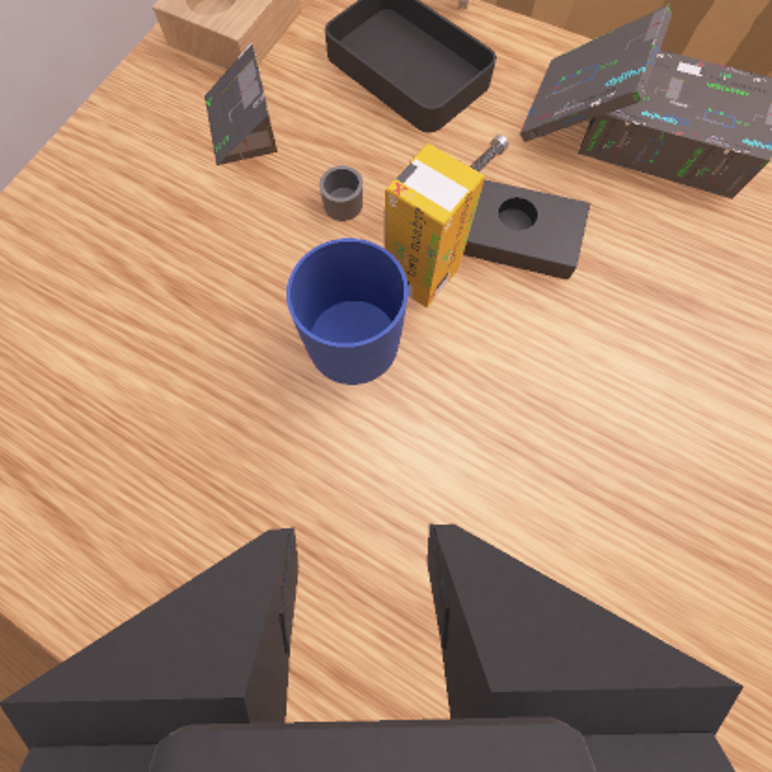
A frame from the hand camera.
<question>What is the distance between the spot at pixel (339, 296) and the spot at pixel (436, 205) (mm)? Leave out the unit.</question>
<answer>97</answer>
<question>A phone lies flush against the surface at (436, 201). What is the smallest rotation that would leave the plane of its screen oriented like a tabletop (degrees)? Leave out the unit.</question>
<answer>0</answer>
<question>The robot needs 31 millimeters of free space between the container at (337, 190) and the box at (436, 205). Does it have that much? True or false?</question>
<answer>true</answer>
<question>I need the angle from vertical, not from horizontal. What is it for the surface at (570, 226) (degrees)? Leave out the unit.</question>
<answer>90</answer>
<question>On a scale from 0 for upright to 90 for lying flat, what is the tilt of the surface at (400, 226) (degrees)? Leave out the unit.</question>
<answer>0</answer>
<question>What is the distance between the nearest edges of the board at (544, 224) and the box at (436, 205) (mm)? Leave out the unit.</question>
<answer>8</answer>
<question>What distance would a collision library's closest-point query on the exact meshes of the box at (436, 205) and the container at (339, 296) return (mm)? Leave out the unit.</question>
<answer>16</answer>
